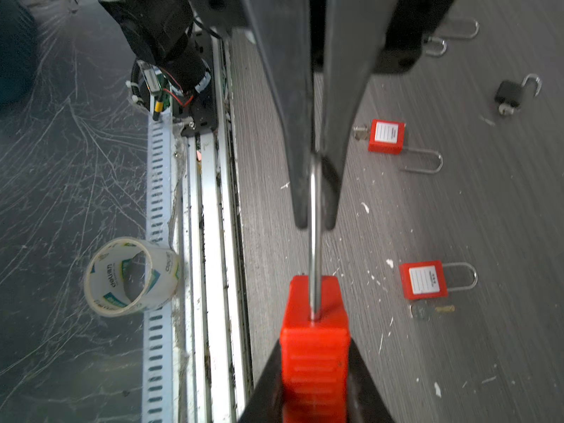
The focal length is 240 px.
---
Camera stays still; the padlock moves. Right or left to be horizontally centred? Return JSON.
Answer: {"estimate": "left"}
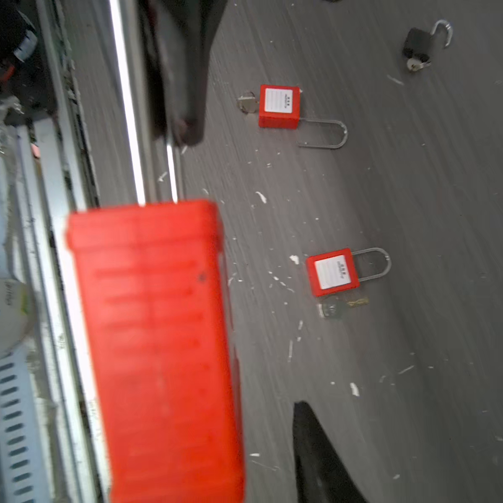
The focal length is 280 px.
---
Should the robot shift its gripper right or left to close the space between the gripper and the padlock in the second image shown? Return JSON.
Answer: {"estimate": "right"}
